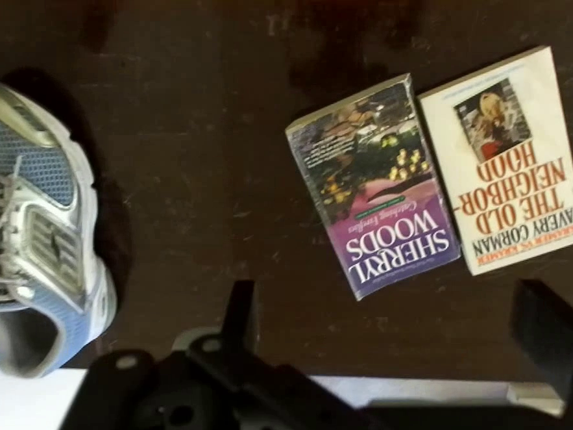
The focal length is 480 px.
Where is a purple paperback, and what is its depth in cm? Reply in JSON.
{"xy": [357, 141], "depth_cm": 40.4}
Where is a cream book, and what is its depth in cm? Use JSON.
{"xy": [492, 112], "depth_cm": 41.2}
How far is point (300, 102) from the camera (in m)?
0.422
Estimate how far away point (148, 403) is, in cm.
10.6
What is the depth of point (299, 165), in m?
0.404
